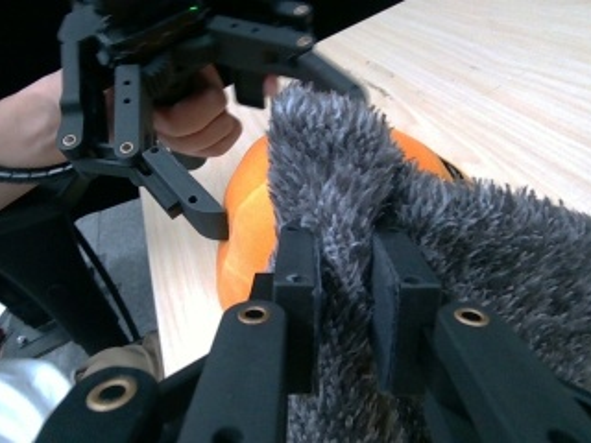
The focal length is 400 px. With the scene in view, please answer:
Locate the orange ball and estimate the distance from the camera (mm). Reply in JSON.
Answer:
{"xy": [244, 213], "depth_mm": 116}

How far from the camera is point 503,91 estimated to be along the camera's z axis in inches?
13.45

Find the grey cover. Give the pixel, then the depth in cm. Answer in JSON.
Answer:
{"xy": [506, 250], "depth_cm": 9.0}

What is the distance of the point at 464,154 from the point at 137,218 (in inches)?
61.14

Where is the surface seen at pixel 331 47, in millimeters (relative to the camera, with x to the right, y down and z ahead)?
(47, -227, 521)

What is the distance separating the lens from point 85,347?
54.0cm

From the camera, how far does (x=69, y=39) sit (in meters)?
0.179

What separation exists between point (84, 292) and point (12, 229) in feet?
0.449

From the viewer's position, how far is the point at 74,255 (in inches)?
17.91

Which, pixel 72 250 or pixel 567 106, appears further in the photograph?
pixel 72 250

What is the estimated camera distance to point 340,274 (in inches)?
3.12

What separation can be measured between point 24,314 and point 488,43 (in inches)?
59.38

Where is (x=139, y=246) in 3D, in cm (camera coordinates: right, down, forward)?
(-58.7, 9.4, 151.5)

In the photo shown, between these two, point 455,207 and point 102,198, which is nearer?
point 455,207

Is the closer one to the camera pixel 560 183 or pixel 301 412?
pixel 301 412

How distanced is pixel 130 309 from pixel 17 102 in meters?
1.114

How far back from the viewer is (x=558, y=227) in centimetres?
9.2

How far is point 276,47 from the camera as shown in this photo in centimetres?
18.4

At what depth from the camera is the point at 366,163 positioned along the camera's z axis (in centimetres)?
8.0
